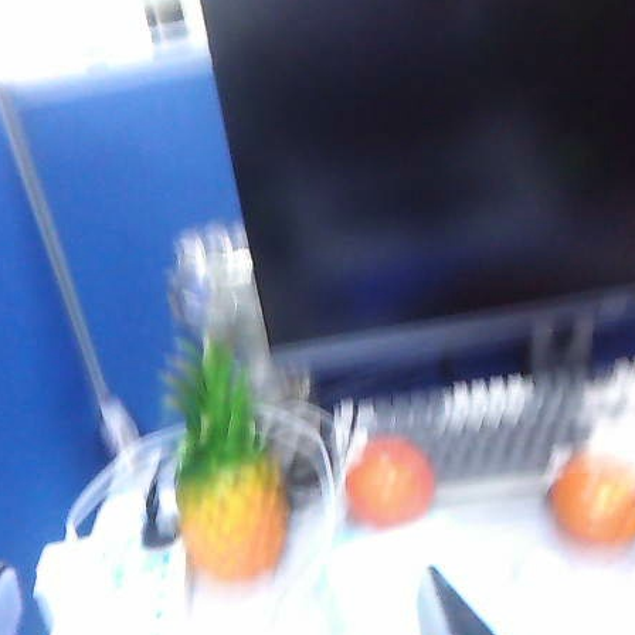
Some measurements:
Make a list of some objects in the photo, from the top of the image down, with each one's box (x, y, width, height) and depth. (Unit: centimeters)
- toy pineapple: [173, 342, 115, 239], 54.8 cm
- orange fruit: [346, 437, 89, 90], 55.3 cm

